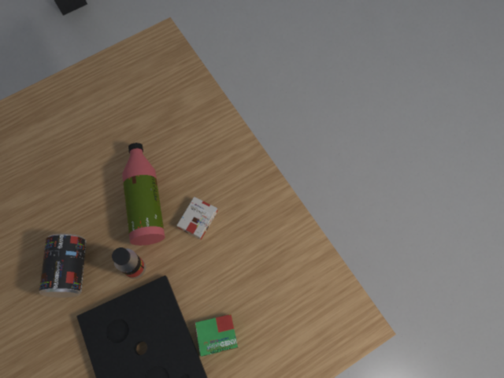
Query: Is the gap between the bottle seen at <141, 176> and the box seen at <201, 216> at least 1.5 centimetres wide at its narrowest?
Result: Yep.
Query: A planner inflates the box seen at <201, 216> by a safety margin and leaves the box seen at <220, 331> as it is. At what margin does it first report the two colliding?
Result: Around 15.9 centimetres.
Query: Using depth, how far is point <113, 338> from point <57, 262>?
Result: Around 17.3 centimetres.
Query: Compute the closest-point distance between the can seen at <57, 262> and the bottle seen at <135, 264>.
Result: Around 7.1 centimetres.
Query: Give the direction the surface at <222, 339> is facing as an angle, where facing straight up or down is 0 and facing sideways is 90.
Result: Around 0 deg.
